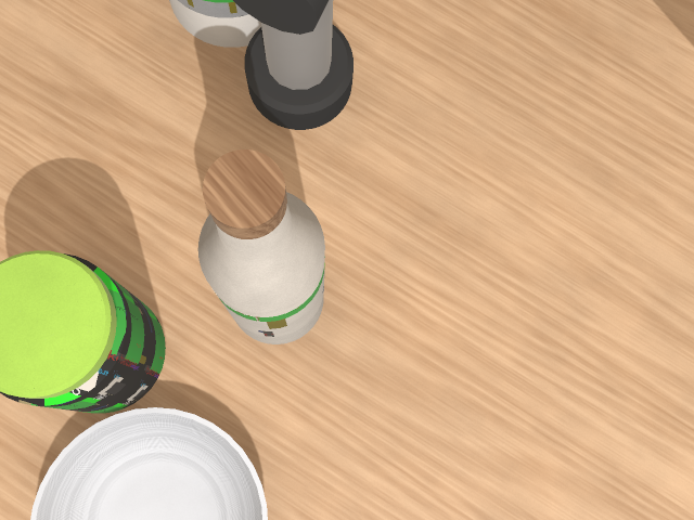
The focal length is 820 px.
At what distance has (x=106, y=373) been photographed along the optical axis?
400mm

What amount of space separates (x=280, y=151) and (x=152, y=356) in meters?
0.16

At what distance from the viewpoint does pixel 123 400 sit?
18.52 inches

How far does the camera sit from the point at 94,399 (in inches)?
16.67

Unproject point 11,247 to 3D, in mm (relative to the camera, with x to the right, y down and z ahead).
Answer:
(-214, -8, 526)

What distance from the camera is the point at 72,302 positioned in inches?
15.25

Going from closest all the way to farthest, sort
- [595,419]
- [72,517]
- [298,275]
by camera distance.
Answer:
[298,275]
[72,517]
[595,419]

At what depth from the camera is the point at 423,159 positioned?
1.796 feet

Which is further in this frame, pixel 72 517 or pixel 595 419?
pixel 595 419

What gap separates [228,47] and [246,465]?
278mm

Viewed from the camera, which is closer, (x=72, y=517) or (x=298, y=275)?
(x=298, y=275)

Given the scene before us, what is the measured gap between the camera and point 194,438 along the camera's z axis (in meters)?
0.49

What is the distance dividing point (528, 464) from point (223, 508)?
0.615 ft

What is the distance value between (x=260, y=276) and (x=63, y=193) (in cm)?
23.5

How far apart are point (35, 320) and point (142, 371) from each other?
88 mm

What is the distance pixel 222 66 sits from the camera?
557 millimetres

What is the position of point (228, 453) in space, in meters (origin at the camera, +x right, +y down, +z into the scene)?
(-0.070, 0.113, 0.482)

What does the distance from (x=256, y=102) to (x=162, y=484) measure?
0.809 ft

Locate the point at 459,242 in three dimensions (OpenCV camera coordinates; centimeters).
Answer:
(7.3, -1.2, 53.6)

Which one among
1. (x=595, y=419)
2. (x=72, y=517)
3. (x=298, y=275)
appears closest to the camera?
(x=298, y=275)

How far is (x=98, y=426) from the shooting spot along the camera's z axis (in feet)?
1.56

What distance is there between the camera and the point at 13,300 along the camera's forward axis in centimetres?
38.7
